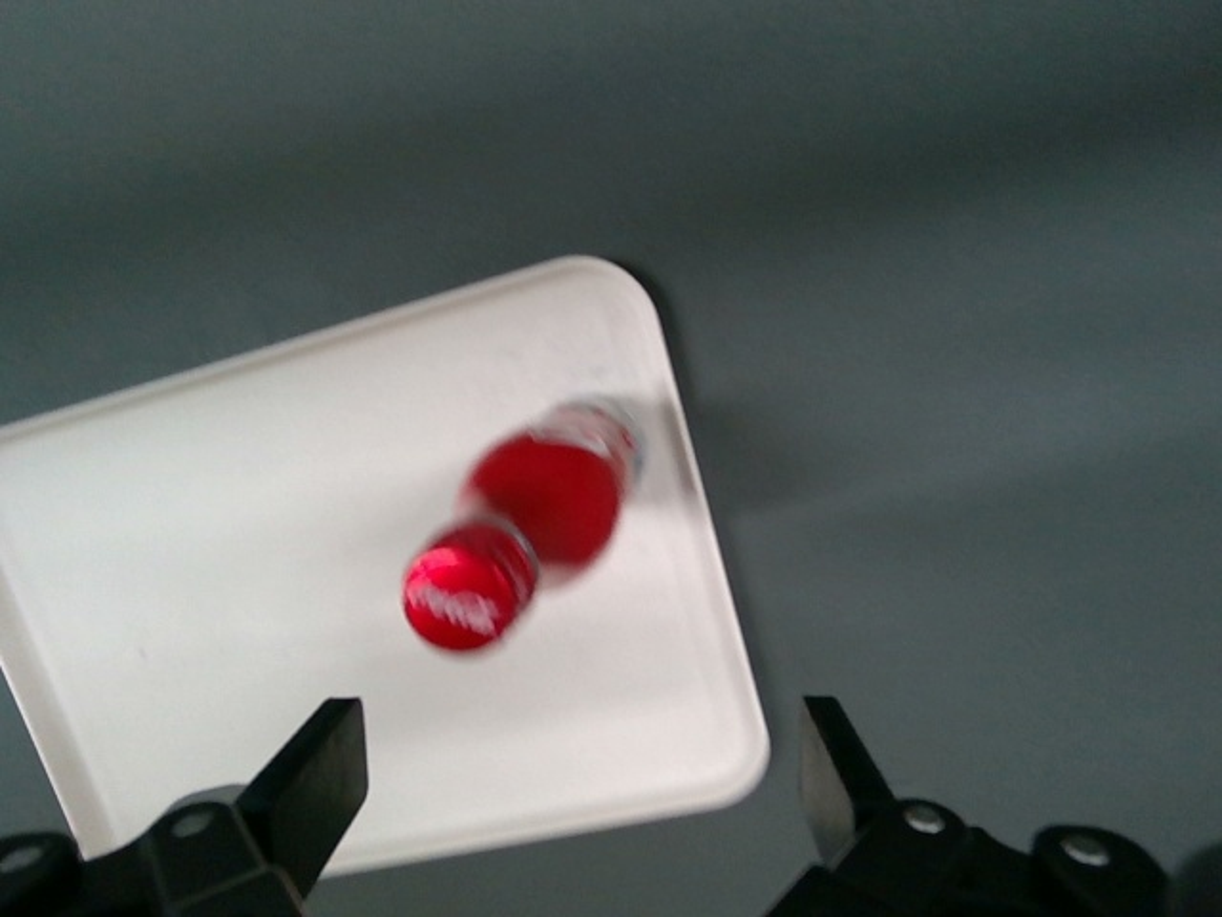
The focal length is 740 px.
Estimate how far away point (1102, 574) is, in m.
0.326
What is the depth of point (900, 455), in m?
0.325
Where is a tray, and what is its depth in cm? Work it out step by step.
Location: (214, 524)
Edges: (290, 342), (426, 856)
Span in the image = sqrt((426 - 290)^2 + (856 - 342)^2) = 532 px
True span ≈ 27.0 cm
Distance from the camera = focal length * true span / span in the image = 740 * 27.0 / 532 = 37.6 cm
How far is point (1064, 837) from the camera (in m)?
0.091
